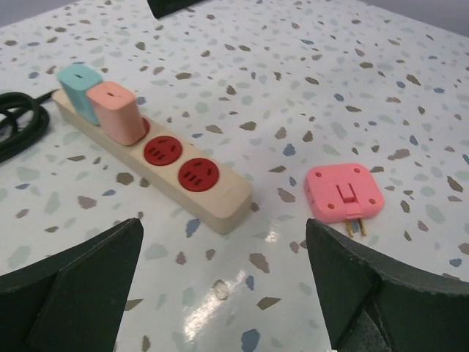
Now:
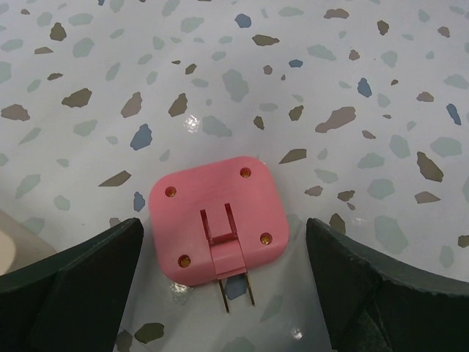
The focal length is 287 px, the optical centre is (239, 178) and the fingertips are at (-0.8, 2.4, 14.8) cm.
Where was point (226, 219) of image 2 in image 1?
[350, 190]
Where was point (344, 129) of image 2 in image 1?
[404, 160]
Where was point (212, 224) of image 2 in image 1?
[343, 191]
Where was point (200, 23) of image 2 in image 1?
[314, 96]
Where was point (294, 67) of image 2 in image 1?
[372, 125]
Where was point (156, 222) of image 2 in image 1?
[313, 187]
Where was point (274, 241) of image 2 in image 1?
[376, 203]
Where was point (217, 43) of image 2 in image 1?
[325, 107]
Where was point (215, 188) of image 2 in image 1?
[342, 175]
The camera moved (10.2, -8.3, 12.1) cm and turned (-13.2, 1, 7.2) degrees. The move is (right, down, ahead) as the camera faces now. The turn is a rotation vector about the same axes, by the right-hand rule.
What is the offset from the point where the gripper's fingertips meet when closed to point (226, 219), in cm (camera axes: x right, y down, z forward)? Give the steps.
Match in image 1: (350, 190)
Lens distortion: small
Without the rotation = (350, 190) rotated by (13.2, -1, -7.2) degrees = (343, 109)
Parallax in x = 343 - 226 = 117 px
Pixels from centre = 343 - 239 = 104 px
Depth = (focal length * move right - pixels from centre * move ahead) / parallax = (287 * 10.2 - 104 * 12.1) / 117 = (2927.4 - 1258.4) / 117 = 1669 / 117 = 14.3 cm
Right of the camera = (x - centre x) * depth / focal length = (226 - 239) * 14.3 / 287 = -0.6 cm
Down from the camera = (y - centre y) * depth / focal length = (219 - 178) * 14.3 / 287 = 2.0 cm
Offset = (right, down, depth) - fingertips = (-0.6, 2.0, 14.3) - (-0.8, 2.4, 14.8) = (0.2, -0.4, -0.5) cm
If I closed now, would that point be between the fingertips? yes
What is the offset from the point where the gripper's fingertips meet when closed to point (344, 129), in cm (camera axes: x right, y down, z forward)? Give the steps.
Match in image 1: (404, 160)
Lens distortion: small
Without the rotation = (404, 160) rotated by (13.2, -1, -7.2) degrees = (398, 71)
Parallax in y = 71 - 129 = -58 px
Pixels from centre = 71 - 178 = -107 px
Depth = (focal length * move down - pixels from centre * move ahead) / parallax = (287 * (-8.3) - (-107) * 12.1) / (-58) = (-2382.1 - (-1294.7)) / (-58) = -1087.4 / (-58) = 18.7 cm
Right of the camera = (x - centre x) * depth / focal length = (344 - 239) * 18.7 / 287 = 6.8 cm
Down from the camera = (y - centre y) * depth / focal length = (129 - 178) * 18.7 / 287 = -3.2 cm
Offset = (right, down, depth) - fingertips = (6.8, -3.2, 18.7) - (-0.8, 2.4, 14.8) = (7.6, -5.6, 3.9) cm
If I closed now, would that point be between the fingertips? no
